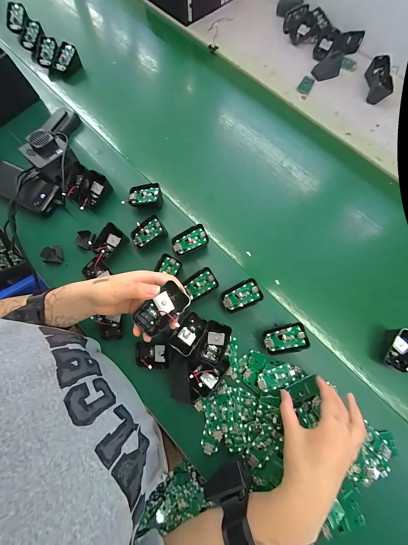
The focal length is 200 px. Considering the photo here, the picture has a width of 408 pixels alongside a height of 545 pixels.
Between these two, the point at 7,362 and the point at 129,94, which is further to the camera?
the point at 129,94

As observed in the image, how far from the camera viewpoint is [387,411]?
359 mm

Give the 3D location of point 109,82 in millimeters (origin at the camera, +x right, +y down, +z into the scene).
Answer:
(-452, -904, 974)

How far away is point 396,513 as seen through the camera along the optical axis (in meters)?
0.41

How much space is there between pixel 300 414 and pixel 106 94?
1.47 metres

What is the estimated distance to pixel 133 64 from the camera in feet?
2.85

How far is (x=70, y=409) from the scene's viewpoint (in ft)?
0.66

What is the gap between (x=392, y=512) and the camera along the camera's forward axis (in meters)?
0.41

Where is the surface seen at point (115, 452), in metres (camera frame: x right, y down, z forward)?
(-0.088, 0.179, 0.204)

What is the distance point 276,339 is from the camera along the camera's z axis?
1.155 feet

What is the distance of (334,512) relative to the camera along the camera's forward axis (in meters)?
0.31

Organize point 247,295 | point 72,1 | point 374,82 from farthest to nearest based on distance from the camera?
point 72,1, point 374,82, point 247,295

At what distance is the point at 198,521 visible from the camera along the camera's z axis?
282 millimetres

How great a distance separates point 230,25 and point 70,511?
1067 mm

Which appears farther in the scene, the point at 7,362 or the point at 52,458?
the point at 7,362

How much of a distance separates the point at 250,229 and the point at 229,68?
78.0 centimetres

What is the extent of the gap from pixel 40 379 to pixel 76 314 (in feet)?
0.37

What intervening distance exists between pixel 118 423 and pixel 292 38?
0.98 m

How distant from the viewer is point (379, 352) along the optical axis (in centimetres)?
37.5

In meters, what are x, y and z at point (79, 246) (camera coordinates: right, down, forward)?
(-0.252, -0.052, 0.413)

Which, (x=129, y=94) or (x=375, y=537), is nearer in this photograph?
(x=375, y=537)

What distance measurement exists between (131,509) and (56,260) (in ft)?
1.30

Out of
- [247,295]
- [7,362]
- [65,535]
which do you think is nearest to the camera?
[65,535]
